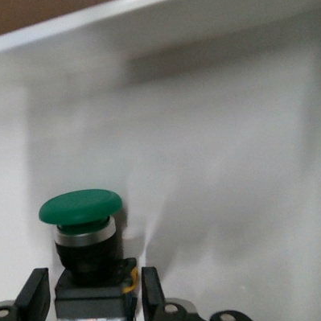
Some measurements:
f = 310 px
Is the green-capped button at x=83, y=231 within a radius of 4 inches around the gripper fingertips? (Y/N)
Y.

